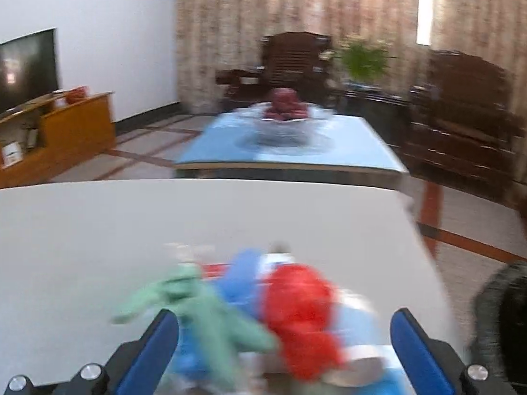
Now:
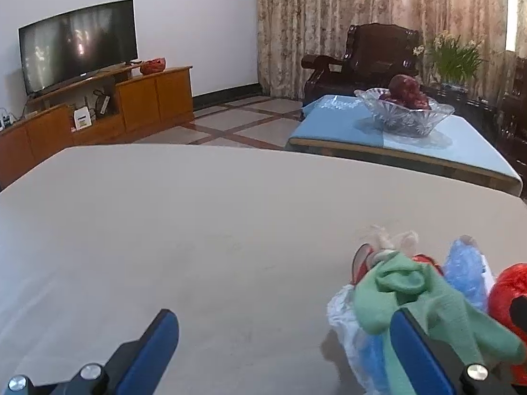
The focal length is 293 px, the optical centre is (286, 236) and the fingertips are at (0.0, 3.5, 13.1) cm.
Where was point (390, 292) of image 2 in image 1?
[166, 295]
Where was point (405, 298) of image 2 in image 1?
[174, 300]
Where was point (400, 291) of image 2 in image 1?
[171, 295]
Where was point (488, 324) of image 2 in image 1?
[234, 320]
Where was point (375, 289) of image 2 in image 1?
[155, 294]
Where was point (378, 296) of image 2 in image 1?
[155, 299]
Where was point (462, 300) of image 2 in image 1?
[210, 300]
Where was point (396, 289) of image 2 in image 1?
[168, 293]
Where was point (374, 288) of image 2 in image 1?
[154, 293]
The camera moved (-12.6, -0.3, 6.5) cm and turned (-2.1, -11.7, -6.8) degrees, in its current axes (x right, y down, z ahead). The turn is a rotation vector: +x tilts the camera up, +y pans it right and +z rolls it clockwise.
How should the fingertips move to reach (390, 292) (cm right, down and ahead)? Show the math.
In image 1: (166, 295)
Lens distortion: too large to triangulate
Estimated depth ≈ 17.5 cm
Right of the camera ≈ 6.6 cm
Down from the camera ≈ 3.5 cm
From the fingertips = (right, down, depth) − fingertips = (6.6, 3.5, 17.5) − (0.0, 3.5, 13.1) = (6.6, 0.0, 4.4) cm
Is that point where the fingertips would close? no
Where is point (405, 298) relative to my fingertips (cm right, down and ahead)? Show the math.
In image 1: (174, 300)
Lens distortion: too large to triangulate
Estimated depth ≈ 17.4 cm
Right of the camera ≈ 7.7 cm
Down from the camera ≈ 4.0 cm
From the fingertips = (right, down, depth) − fingertips = (7.7, 4.0, 17.4) − (0.0, 3.5, 13.1) = (7.7, 0.5, 4.3) cm
Is that point where the fingertips would close? no
